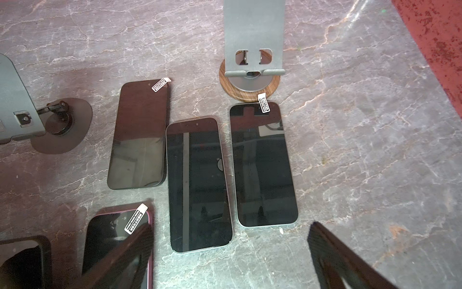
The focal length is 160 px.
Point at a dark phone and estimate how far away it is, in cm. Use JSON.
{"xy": [201, 227], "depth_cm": 18.3}
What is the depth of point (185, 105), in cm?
24.3
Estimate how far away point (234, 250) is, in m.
0.182
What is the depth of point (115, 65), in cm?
26.9
